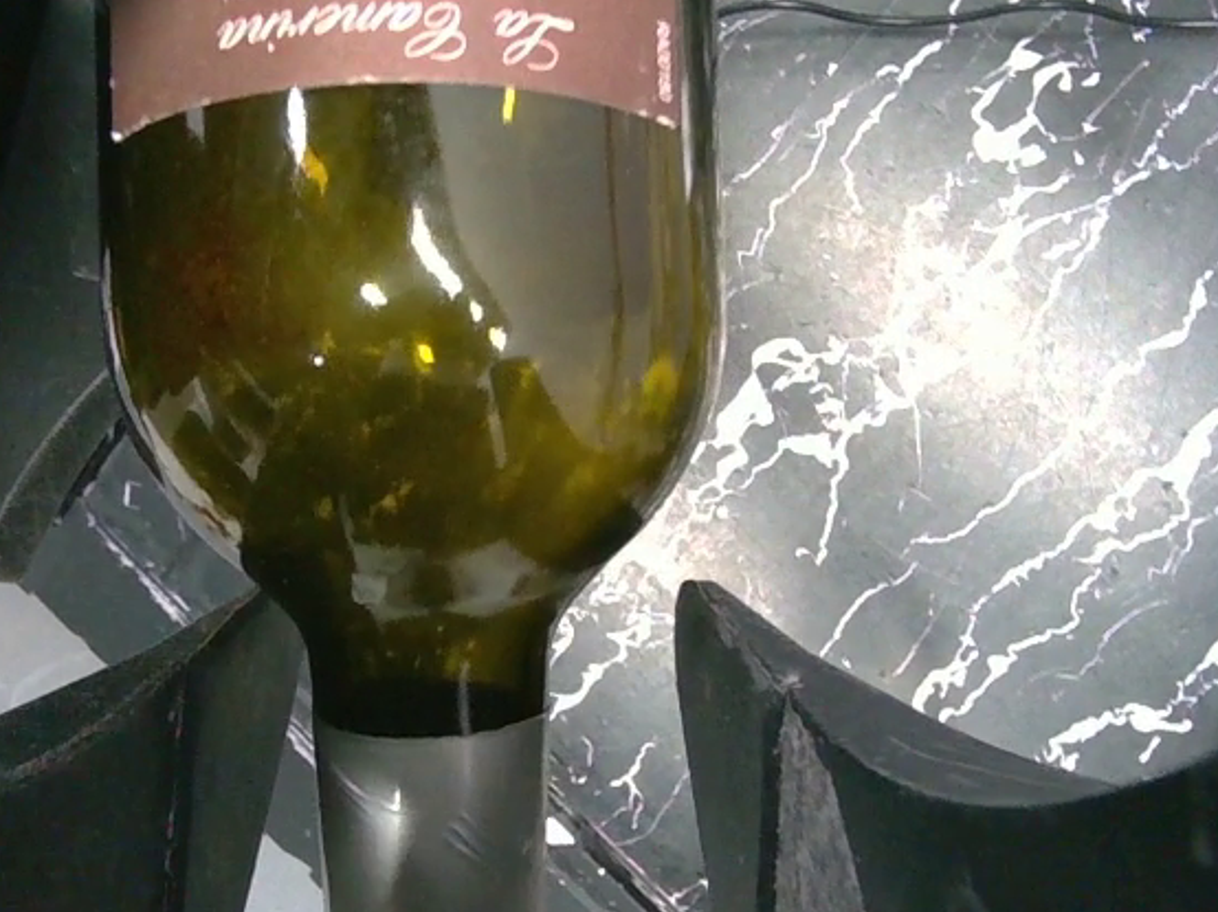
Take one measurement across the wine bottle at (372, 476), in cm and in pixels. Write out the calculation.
True span ~ 5.8 cm
Edges: (163, 476), (673, 476)
Apparent span = 673 - 163 = 510 px
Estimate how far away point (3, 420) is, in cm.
14.6
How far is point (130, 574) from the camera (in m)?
0.476
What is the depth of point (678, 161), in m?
0.106
